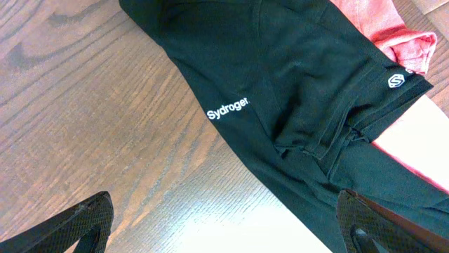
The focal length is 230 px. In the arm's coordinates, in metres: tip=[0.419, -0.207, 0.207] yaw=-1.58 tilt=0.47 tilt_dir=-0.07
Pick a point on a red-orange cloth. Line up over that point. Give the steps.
Red-orange cloth: pixel (407, 45)
Going straight down, the gripper lands at: (218, 158)
Gap right in the image ≈ 0.242 m
Gap up in the image ≈ 0.146 m
Image right, in the arm's axes = (cos(yaw), sin(yaw)) = (cos(-1.58), sin(-1.58)) = (-0.009, -1.000)
Image up, in the arm's axes = (-sin(yaw), cos(yaw)) = (1.000, -0.009)
Move = gap right × image right + gap up × image up = 0.242 × (-0.009, -1.000) + 0.146 × (1.000, -0.009) = (0.144, -0.243) m
Goal = tip + move = (0.419, -0.207) + (0.144, -0.243) = (0.563, -0.450) m
Length of the move = √(0.144² + (-0.243)²) = 0.282 m
Lined up to begin with (within 0.02 m)? 0.282 ≥ 0.02, so no
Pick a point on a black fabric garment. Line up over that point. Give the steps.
Black fabric garment: pixel (290, 78)
Going straight down, the gripper lands at: (218, 158)
Gap right in the image ≈ 0.094 m
Gap up in the image ≈ 0.106 m
Image right, in the arm's axes = (cos(yaw), sin(yaw)) = (cos(-1.58), sin(-1.58)) = (-0.009, -1.000)
Image up, in the arm's axes = (-sin(yaw), cos(yaw)) = (1.000, -0.009)
Move = gap right × image right + gap up × image up = 0.094 × (-0.009, -1.000) + 0.106 × (1.000, -0.009) = (0.105, -0.095) m
Goal = tip + move = (0.419, -0.207) + (0.105, -0.095) = (0.524, -0.302) m
Length of the move = √(0.105² + (-0.095)²) = 0.142 m
Lined up to begin with (within 0.02 m)? 0.142 ≥ 0.02, so no
